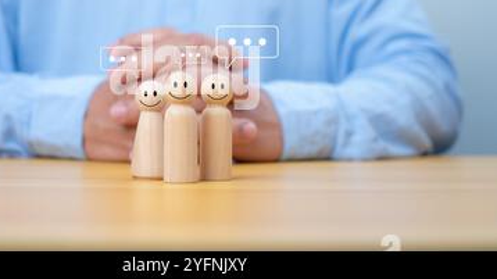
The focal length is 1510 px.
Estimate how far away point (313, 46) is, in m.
1.794
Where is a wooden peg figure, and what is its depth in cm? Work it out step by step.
Pixel: (181, 131)
Edge pixels: (179, 71), (182, 182)
Apparent size = √((182 - 179)² + (182 - 71)²) = 111 px
Actual size ≈ 9.0 cm
Depth = focal length × actual size / apparent size = 1510 × 9.0 / 111 = 122.4 cm
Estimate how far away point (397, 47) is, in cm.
170.9
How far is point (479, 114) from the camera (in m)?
1.770
